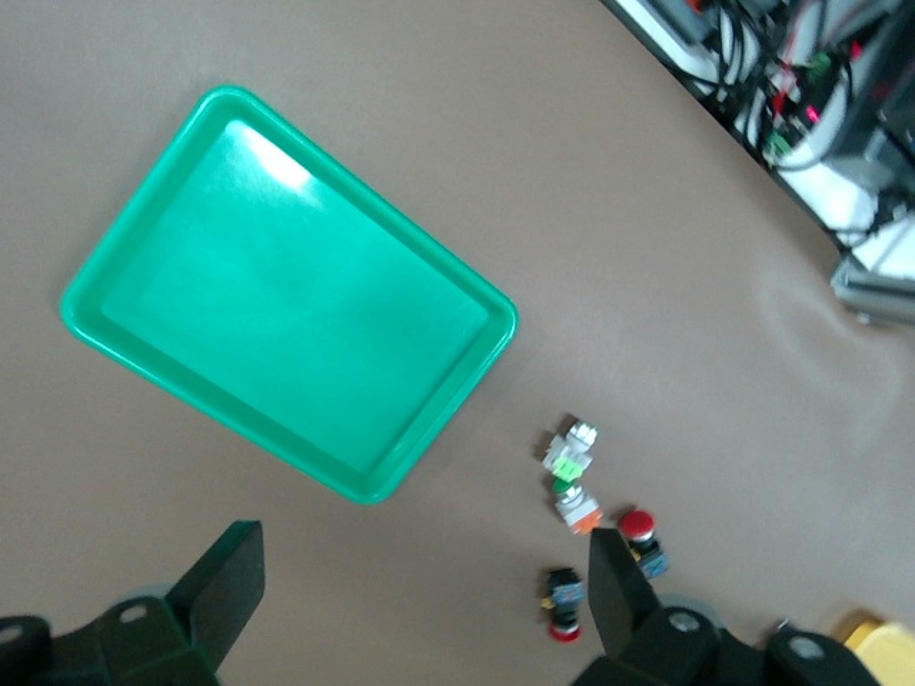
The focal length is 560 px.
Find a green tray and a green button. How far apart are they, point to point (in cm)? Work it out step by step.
Green tray: at (286, 286), depth ~ 51.0 cm
Green button: at (569, 455), depth ~ 59.2 cm
Offset across the image ~ 32.5 cm
Depth offset = 59.2 - 51.0 = 8.2 cm
Straight-line distance = sqrt(offset across the image**2 + depth offset**2) = sqrt(32.5**2 + 8.2**2) = 33.5 cm
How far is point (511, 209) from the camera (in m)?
0.535
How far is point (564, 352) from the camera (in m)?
0.587
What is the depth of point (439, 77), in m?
0.491
